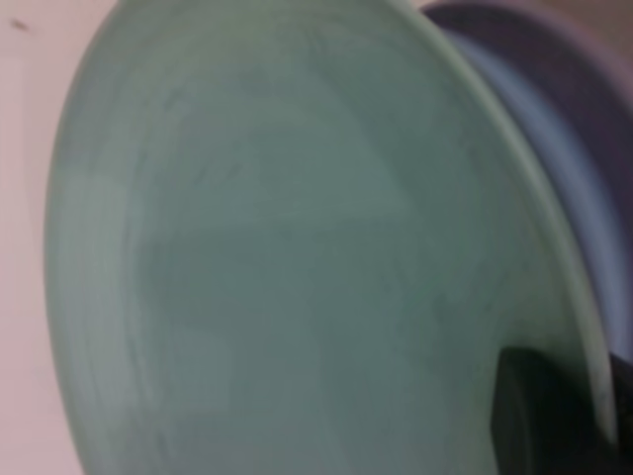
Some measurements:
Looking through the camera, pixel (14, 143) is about twelve inches away.
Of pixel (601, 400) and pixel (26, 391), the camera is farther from pixel (26, 391).
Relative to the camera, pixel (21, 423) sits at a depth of twelve inches.
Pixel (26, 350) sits twelve inches from the camera.
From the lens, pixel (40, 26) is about thirteen inches away.
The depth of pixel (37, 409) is twelve inches.
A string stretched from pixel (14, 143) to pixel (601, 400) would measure twelve inches.
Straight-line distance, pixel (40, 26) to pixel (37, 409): eight inches.
